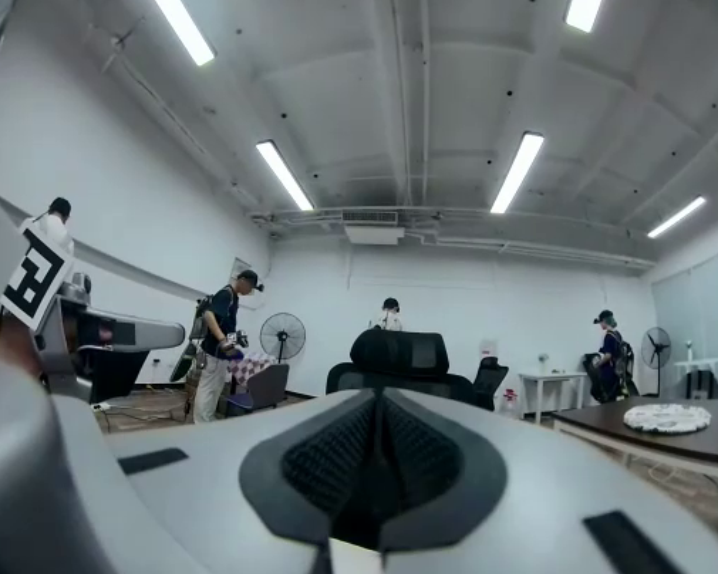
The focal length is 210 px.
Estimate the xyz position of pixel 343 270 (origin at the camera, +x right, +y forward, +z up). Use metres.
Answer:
(-0.285, 3.887, 0.295)

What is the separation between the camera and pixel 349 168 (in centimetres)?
286.2

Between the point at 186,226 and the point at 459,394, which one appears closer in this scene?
the point at 459,394

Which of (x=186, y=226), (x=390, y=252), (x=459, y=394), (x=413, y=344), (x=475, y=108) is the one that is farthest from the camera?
(x=390, y=252)

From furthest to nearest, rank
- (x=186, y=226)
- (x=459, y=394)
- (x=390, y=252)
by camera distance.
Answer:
1. (x=390, y=252)
2. (x=186, y=226)
3. (x=459, y=394)

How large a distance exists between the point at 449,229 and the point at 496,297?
139.0 cm

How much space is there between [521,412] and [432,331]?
1911mm

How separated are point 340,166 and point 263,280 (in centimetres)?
264.1

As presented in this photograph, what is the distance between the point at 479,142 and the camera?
2177 millimetres

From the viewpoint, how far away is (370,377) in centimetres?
73.6

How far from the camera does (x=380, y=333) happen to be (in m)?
0.825

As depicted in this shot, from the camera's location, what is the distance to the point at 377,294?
11.866 feet

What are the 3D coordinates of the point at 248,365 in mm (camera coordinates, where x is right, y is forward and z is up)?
(-1198, 2128, -840)

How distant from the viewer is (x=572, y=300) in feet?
8.711

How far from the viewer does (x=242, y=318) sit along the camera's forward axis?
3.675 meters

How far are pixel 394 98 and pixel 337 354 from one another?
3.553 meters

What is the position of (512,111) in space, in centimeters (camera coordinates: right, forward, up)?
(167.5, 164.6, 199.2)

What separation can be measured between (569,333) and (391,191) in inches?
147.59

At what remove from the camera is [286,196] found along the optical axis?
341.9 cm

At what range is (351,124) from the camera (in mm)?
2179

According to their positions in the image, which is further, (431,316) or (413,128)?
(431,316)

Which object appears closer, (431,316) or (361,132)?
(361,132)

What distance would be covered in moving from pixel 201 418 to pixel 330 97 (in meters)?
3.411
